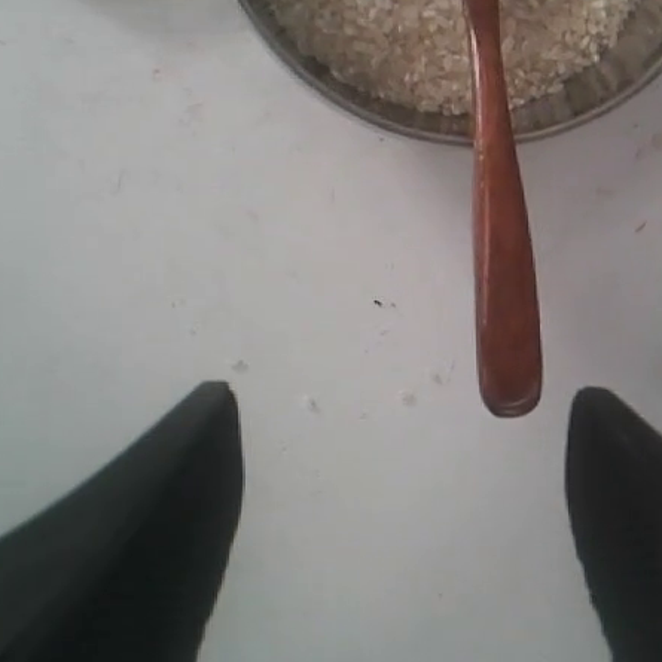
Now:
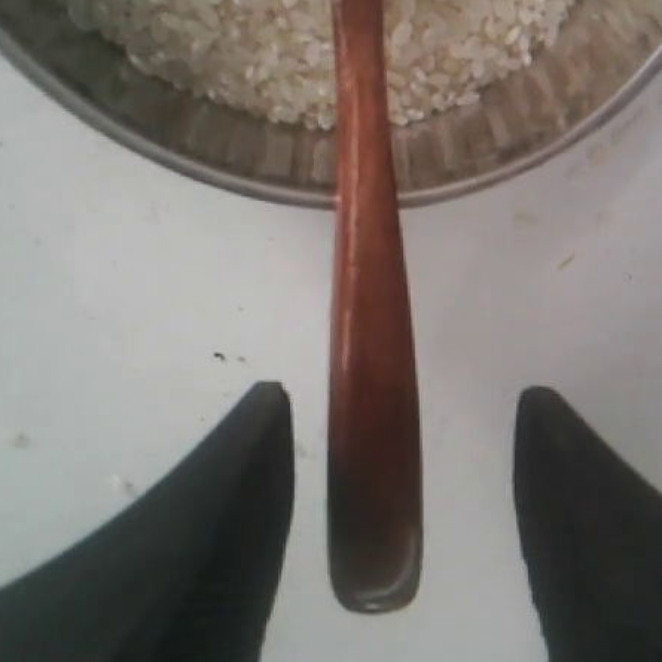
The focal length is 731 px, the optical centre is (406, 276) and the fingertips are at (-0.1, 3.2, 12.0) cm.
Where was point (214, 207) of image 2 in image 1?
[380, 183]
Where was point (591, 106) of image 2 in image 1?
[640, 75]
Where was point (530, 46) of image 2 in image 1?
[597, 49]
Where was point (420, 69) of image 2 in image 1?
[520, 69]
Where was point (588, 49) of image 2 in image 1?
[639, 47]
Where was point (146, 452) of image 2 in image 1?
[326, 378]
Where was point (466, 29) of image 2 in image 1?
[551, 40]
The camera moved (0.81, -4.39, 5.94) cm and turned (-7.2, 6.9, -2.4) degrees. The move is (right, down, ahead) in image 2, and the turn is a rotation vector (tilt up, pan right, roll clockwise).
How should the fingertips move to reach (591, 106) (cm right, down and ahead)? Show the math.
Same point in image 1: (640, 75)
Lens distortion: small
Without the rotation = (640, 75) rotated by (7.2, -6.9, 2.4) degrees = (564, -11)
Disparity in y = -11 − 106 = -117 px
Pixels from centre = -11 − 276 = -287 px
Depth = (focal length × move down − pixels from centre × move ahead) / disparity = (731 × (-4.39) − (-287) × 5.94) / (-117) = (-3209.09 − (-1704.78)) / (-117) = -1504.31 / (-117) = 12.9 cm
Right of the camera = (x − centre x) × depth / focal length = (591 − 406) × 12.9 / 731 = 3.3 cm
Down from the camera = (y − centre y) × depth / focal length = (106 − 276) × 12.9 / 731 = -3.0 cm
Offset = (right, down, depth) − fingertips = (3.3, -3.0, 12.9) − (-0.1, 3.2, 12.0) = (3.4, -6.2, 0.9) cm
If I closed now, would that point be between the fingertips? no
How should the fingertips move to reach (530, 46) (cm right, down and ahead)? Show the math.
Same point in image 1: (597, 49)
Lens distortion: small
Without the rotation = (597, 49) rotated by (7.2, -6.9, 2.4) degrees = (523, -42)
Disparity in y = -42 − 46 = -88 px
Pixels from centre = -42 − 276 = -318 px
Depth = (focal length × move down − pixels from centre × move ahead) / disparity = (731 × (-4.39) − (-318) × 5.94) / (-88) = (-3209.09 − (-1888.92)) / (-88) = -1320.17 / (-88) = 15.0 cm
Right of the camera = (x − centre x) × depth / focal length = (530 − 406) × 15.0 / 731 = 2.5 cm
Down from the camera = (y − centre y) × depth / focal length = (46 − 276) × 15.0 / 731 = -4.7 cm
Offset = (right, down, depth) − fingertips = (2.5, -4.7, 15.0) − (-0.1, 3.2, 12.0) = (2.6, -7.9, 3.0) cm
If I closed now, would that point be between the fingertips? no
